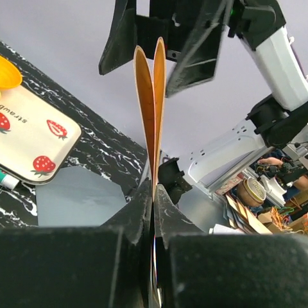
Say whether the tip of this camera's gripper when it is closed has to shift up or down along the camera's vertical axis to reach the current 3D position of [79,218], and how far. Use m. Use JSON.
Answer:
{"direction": "down", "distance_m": 0.111}

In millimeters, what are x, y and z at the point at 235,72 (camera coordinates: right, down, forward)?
(255, -255, 782)

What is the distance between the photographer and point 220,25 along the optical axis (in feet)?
0.859

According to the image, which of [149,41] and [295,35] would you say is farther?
[295,35]

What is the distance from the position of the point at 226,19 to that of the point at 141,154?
1.986ft

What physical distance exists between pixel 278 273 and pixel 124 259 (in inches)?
0.88

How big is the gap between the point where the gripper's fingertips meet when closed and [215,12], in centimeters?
19.5

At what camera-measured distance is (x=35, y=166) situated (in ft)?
1.698

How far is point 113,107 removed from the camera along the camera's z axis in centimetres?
88.4

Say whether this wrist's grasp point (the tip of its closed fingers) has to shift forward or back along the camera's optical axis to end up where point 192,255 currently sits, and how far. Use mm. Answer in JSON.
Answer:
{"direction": "back", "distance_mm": 117}

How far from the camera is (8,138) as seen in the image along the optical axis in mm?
522

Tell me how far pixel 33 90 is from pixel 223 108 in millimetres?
588

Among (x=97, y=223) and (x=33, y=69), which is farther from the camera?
(x=33, y=69)

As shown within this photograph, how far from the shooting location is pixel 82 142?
679 millimetres

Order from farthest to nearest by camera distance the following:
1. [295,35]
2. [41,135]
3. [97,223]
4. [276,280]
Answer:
[295,35], [41,135], [97,223], [276,280]

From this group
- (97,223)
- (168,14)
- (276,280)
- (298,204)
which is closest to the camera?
(276,280)

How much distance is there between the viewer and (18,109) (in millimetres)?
597

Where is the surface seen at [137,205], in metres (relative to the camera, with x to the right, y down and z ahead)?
(-0.007, 0.021, 0.104)

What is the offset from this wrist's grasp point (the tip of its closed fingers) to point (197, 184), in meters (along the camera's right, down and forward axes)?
(0.169, 0.097, 0.815)

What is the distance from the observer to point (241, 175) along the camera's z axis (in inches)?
38.92

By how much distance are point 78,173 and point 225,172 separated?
58.7 centimetres

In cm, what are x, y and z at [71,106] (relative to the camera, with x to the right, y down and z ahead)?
(-25.0, -14.2, 75.5)

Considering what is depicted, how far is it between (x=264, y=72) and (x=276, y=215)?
11.239 ft

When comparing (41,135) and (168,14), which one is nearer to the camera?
(168,14)

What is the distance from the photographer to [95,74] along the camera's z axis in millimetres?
835

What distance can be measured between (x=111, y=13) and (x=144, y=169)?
47.8 cm

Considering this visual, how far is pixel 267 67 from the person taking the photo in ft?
1.373
